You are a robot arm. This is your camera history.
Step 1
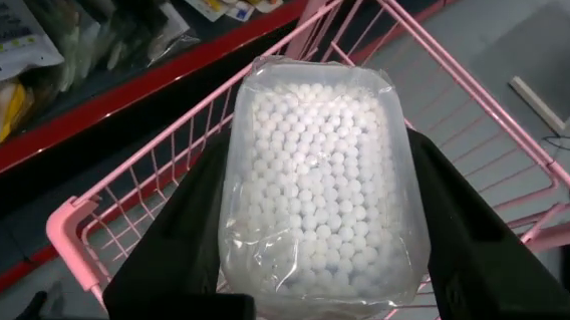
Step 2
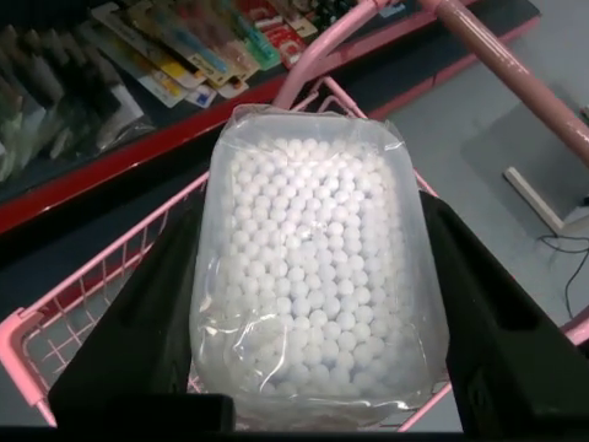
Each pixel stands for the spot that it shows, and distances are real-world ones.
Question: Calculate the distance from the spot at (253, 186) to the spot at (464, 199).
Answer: Approximately 1399 millimetres.

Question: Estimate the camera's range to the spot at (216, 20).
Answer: Approximately 800 millimetres.

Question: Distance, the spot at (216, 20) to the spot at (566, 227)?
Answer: Approximately 1357 millimetres.

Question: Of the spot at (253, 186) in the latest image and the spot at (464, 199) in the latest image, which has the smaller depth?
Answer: The spot at (253, 186) in the latest image.

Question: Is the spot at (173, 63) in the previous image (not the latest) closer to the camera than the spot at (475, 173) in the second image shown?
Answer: Yes.

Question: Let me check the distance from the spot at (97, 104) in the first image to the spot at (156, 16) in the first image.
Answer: Approximately 188 millimetres.

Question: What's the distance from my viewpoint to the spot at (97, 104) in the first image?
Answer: Approximately 581 millimetres.

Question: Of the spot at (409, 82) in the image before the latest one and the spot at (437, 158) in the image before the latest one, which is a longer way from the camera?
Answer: The spot at (409, 82) in the image before the latest one.

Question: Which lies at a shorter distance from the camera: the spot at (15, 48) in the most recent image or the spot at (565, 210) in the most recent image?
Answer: The spot at (15, 48) in the most recent image.

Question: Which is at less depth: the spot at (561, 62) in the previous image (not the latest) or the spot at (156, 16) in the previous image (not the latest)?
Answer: The spot at (156, 16) in the previous image (not the latest).

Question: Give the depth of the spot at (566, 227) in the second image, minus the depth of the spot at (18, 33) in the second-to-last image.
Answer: 990 millimetres.

